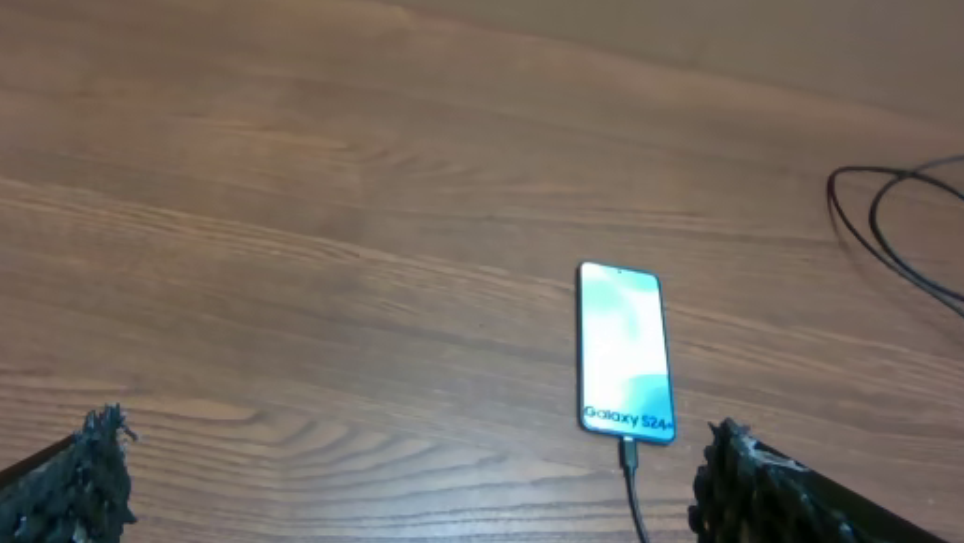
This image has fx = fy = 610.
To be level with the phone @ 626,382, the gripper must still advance 31.9 cm.
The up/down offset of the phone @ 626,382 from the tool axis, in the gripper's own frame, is 24.2 cm down.
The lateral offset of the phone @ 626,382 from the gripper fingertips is 16.5 cm right.
